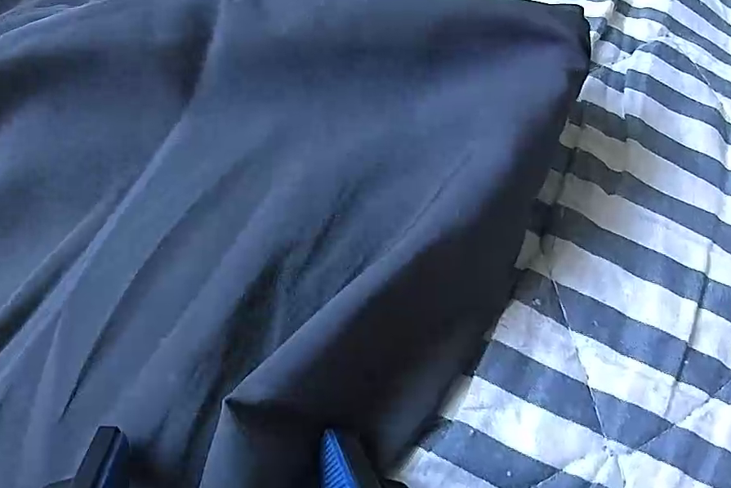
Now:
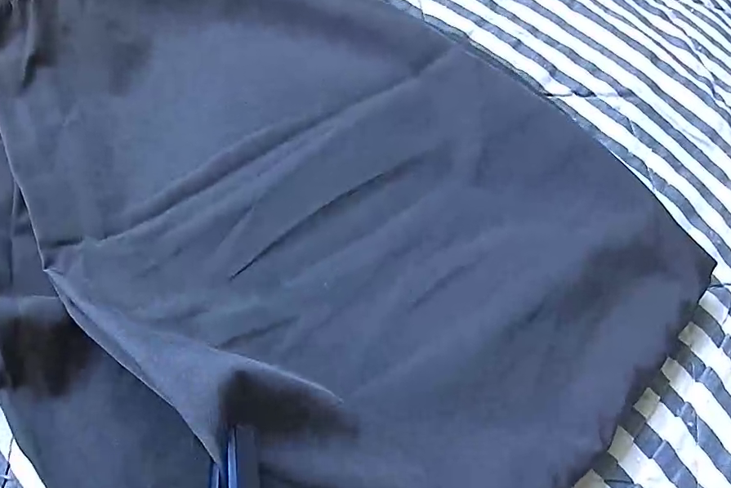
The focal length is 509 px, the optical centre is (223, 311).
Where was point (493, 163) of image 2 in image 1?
[140, 89]
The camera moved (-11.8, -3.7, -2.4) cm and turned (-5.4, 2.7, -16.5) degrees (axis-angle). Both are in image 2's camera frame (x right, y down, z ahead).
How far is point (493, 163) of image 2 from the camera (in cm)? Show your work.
In image 1: (140, 89)
Lens distortion: too large to triangulate
Estimated depth ≈ 17.5 cm
